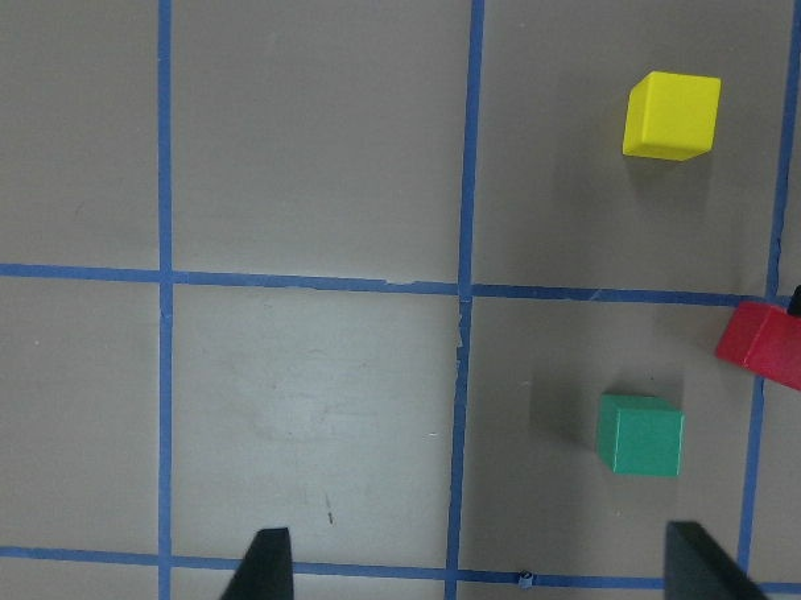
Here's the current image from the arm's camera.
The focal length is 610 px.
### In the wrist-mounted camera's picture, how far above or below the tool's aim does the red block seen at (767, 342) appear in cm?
up: 0.9

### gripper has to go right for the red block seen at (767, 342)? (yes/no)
Yes

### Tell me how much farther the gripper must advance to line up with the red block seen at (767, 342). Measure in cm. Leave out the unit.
28.4

